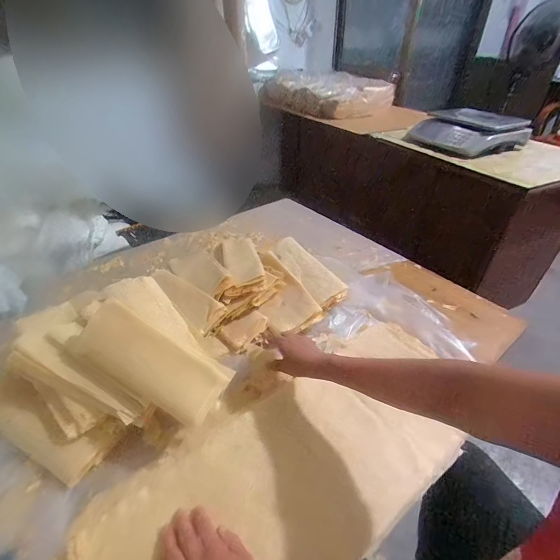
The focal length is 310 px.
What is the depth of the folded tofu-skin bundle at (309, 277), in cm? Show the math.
Opposite edges: (278, 240), (339, 301)
Real span ≈ 24.1 cm
Apparent span = √((339 - 278)² + (301 - 240)²) = 86 px
Distance from the camera = focal length × real span / apparent span = 310 × 24.1 / 86 = 86.9 cm
